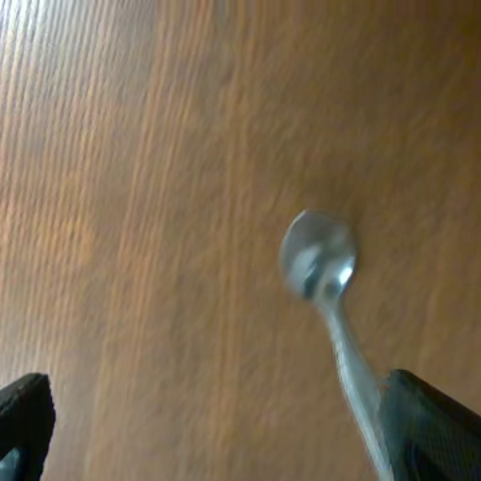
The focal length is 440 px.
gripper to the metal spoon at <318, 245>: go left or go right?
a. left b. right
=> b
